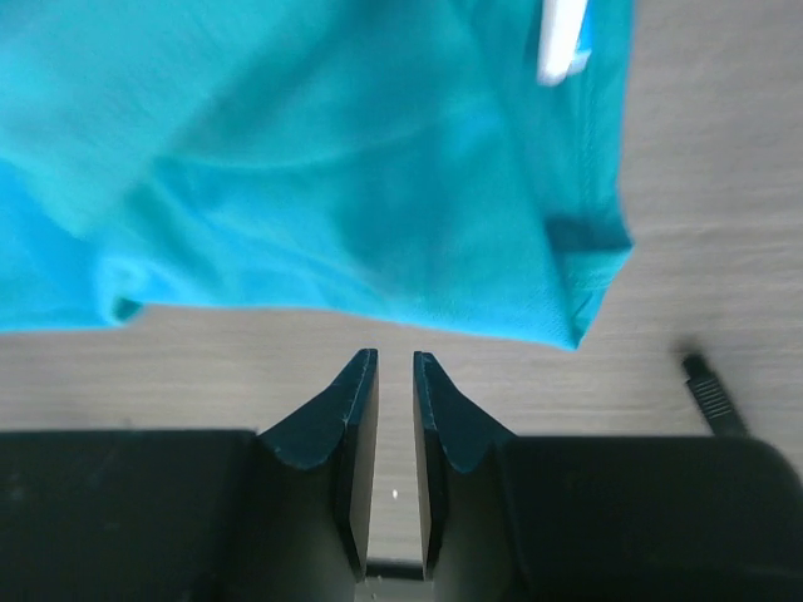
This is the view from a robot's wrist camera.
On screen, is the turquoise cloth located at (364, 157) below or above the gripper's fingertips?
The turquoise cloth located at (364, 157) appears above the gripper's fingertips in the photo.
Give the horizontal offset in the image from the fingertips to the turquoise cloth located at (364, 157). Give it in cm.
Roughly 1.0 centimetres to the left.
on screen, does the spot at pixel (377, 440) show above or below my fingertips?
In the camera image, the spot at pixel (377, 440) is below the fingertips.
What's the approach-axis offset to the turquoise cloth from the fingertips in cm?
Looks like 5.9 centimetres.
